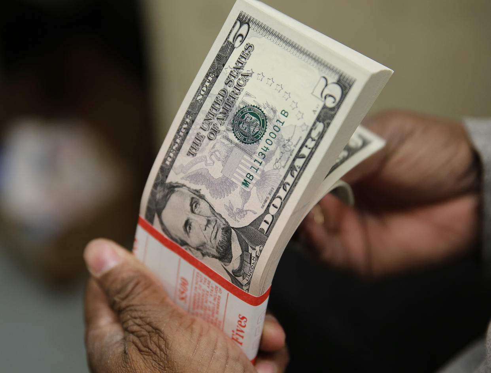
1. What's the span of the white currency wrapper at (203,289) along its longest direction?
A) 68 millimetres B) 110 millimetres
A)
